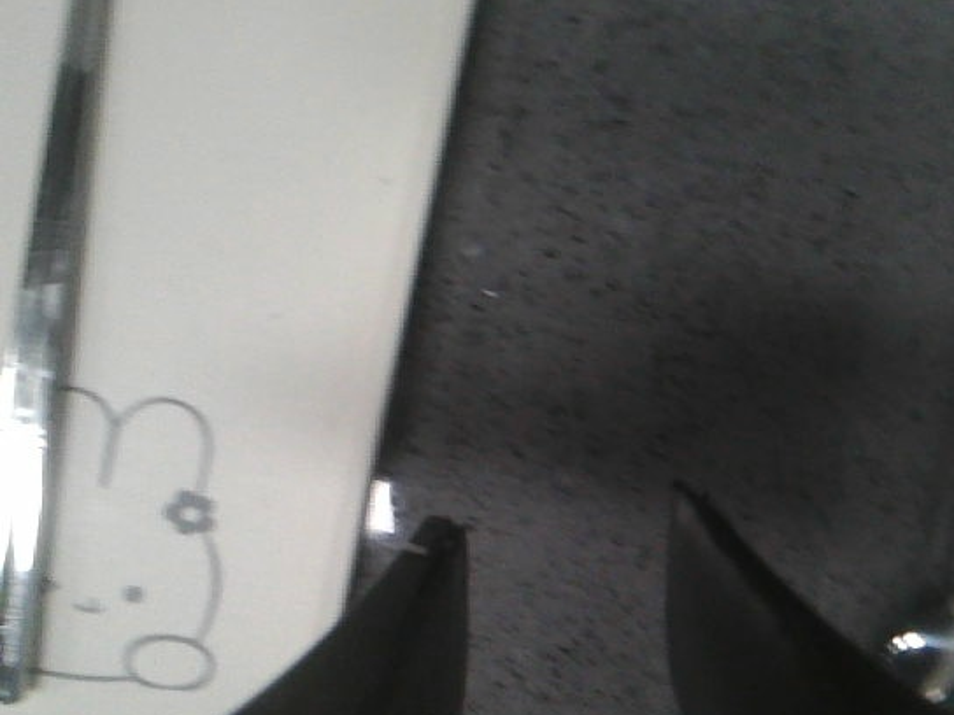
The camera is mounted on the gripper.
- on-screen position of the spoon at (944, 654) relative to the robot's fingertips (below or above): below
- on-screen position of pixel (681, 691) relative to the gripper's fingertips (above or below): below
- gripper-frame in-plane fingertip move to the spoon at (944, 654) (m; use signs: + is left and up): [-0.102, -0.092]
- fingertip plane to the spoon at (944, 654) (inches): 3.7
